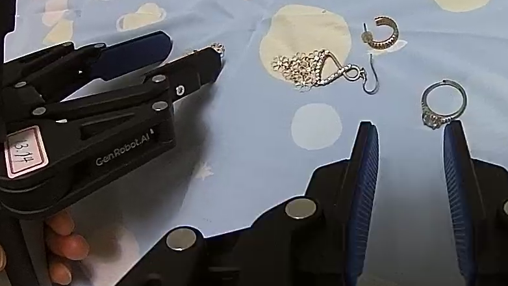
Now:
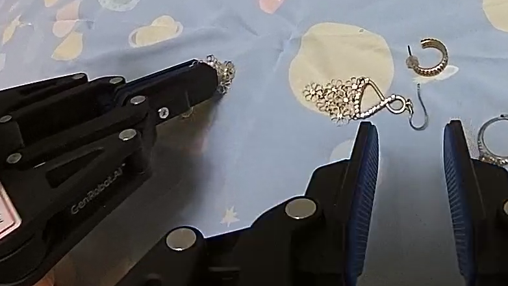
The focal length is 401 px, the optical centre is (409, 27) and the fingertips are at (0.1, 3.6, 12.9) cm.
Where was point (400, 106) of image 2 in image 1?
[355, 74]
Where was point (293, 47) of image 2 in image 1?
[264, 27]
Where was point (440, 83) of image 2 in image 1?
[390, 54]
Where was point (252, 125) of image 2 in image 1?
[230, 93]
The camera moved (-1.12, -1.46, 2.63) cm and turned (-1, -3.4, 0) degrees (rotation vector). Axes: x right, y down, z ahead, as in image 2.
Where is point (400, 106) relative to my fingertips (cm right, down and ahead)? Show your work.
Same point in image 1: (355, 74)
Lens distortion: small
With the camera's turn undone = (355, 74) rotated by (1, 3.4, 0) degrees = (379, 67)
Parallax in y = 67 - 106 = -39 px
Pixels from centre = 67 - 27 = 40 px
Depth = (focal length * move down - pixels from centre * move ahead) / parallax = (401 * (-1.46) - 40 * 2.63) / (-39) = (-585.46 - 105.2) / (-39) = -690.66 / (-39) = 17.7 cm
Right of the camera = (x - centre x) * depth / focal length = (400 - 409) * 17.7 / 401 = -0.4 cm
Down from the camera = (y - centre y) * depth / focal length = (106 - 27) * 17.7 / 401 = 3.5 cm
From the fingertips = (right, down, depth) - fingertips = (-0.4, 3.5, 17.7) - (0.1, 3.6, 12.9) = (-0.5, -0.1, 4.8) cm
Between the fingers? no
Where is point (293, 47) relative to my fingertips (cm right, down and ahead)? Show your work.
Same point in image 1: (264, 27)
Lens distortion: small
With the camera's turn undone = (264, 27) rotated by (1, 3.4, 0) degrees = (290, 20)
Parallax in y = 20 - 47 = -27 px
Pixels from centre = 20 - 27 = -7 px
Depth = (focal length * move down - pixels from centre * move ahead) / parallax = (401 * (-1.46) - (-7) * 2.63) / (-27) = (-585.46 - (-18.41)) / (-27) = -567.05 / (-27) = 21.0 cm
Right of the camera ~ -6.3 cm
Down from the camera ~ 1.0 cm
From the fingertips = (right, down, depth) - fingertips = (-6.3, 1.0, 21.0) - (0.1, 3.6, 12.9) = (-6.4, -2.6, 8.1) cm
Between the fingers? no
